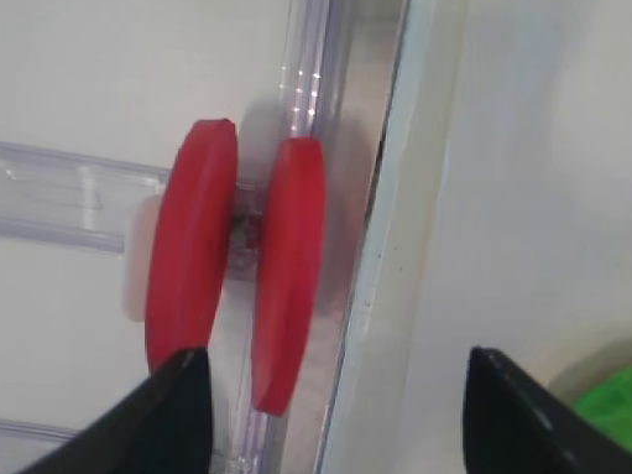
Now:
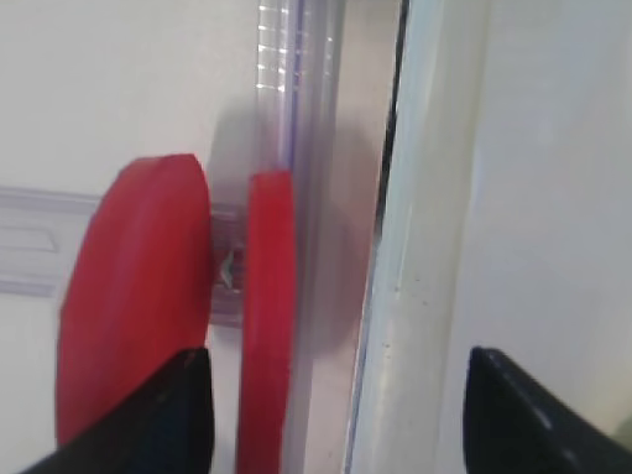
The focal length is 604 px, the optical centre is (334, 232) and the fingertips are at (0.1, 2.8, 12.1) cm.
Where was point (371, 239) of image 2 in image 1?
[363, 217]
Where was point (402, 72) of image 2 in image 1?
[397, 85]
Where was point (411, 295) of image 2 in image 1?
[390, 261]
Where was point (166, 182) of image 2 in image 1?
[220, 144]
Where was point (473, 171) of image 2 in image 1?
[445, 166]
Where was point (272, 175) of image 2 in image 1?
[306, 142]
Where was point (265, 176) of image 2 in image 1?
[299, 142]
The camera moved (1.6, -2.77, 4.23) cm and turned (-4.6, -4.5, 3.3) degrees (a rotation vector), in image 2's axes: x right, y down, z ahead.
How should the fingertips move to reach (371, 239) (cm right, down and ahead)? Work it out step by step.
In image 1: (363, 217)
Lens distortion: small
Corrected for the turn = (363, 217) rotated by (4.6, 4.5, -3.3) degrees = (409, 165)
Parallax in y = 165 − 239 = -74 px
Pixels from centre = 165 − 232 = -67 px
Depth = (focal length × move down − pixels from centre × move ahead) / parallax = (604 × (-2.77) − (-67) × 4.23) / (-74) = (-1673.08 − (-283.41)) / (-74) = -1389.67 / (-74) = 18.8 cm
Right of the camera = (x − centre x) × depth / focal length = (371 − 334) × 18.8 / 604 = 1.2 cm
Down from the camera = (y − centre y) × depth / focal length = (239 − 232) × 18.8 / 604 = 0.2 cm
Offset = (right, down, depth) − fingertips = (1.2, 0.2, 18.8) − (0.1, 2.8, 12.1) = (1.1, -2.6, 6.7) cm
Between the fingers? no
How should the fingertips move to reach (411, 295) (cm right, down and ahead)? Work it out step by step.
In image 1: (390, 261)
Lens distortion: small
Corrected for the turn = (390, 261) rotated by (4.6, 4.5, -3.3) degrees = (438, 208)
Parallax in y = 208 − 295 = -87 px
Pixels from centre = 208 − 232 = -24 px
Depth = (focal length × move down − pixels from centre × move ahead) / parallax = (604 × (-2.77) − (-24) × 4.23) / (-87) = (-1673.08 − (-101.52)) / (-87) = -1571.56 / (-87) = 18.1 cm
Right of the camera = (x − centre x) × depth / focal length = (411 − 334) × 18.1 / 604 = 2.3 cm
Down from the camera = (y − centre y) × depth / focal length = (295 − 232) × 18.1 / 604 = 1.9 cm
Offset = (right, down, depth) − fingertips = (2.3, 1.9, 18.1) − (0.1, 2.8, 12.1) = (2.2, -0.9, 6.0) cm
Between the fingers? no
